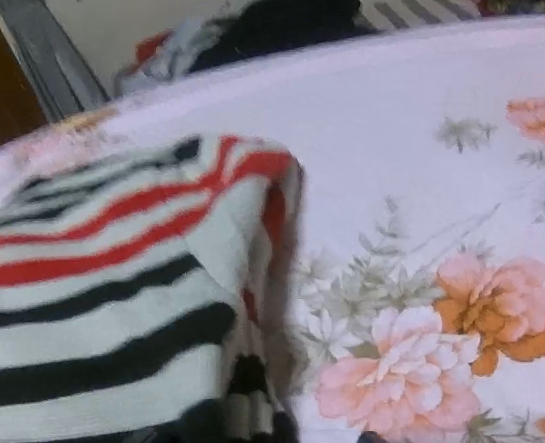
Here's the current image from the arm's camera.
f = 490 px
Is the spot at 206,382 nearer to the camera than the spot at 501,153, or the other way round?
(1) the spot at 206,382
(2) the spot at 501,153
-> (1)
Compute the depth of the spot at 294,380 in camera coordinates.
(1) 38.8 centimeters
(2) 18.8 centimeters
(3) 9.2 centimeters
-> (2)
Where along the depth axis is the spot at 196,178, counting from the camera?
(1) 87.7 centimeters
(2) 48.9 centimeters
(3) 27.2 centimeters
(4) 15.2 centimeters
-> (3)
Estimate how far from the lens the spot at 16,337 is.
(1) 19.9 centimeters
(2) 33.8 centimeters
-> (1)
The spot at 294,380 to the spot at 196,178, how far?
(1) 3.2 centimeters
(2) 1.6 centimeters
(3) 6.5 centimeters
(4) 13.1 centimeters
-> (4)
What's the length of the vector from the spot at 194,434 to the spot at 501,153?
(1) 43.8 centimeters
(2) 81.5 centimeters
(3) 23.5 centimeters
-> (3)
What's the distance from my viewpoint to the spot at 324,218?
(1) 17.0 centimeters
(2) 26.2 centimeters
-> (2)
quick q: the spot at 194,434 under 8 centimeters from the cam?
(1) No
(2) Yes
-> (1)
